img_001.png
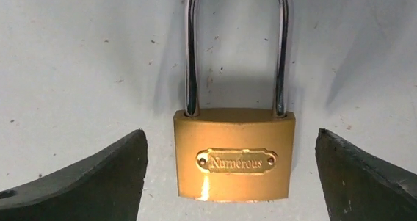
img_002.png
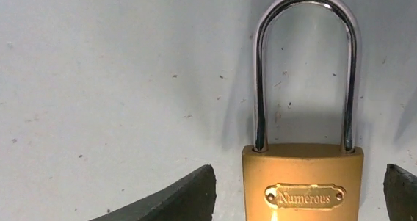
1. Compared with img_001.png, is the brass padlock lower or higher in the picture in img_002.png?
Lower.
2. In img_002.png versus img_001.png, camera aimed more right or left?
Left.
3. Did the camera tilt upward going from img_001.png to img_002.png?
Yes.
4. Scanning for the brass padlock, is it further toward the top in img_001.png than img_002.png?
Yes.
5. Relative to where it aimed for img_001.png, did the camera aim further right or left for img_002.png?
Left.
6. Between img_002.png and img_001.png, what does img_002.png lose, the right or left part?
Right.
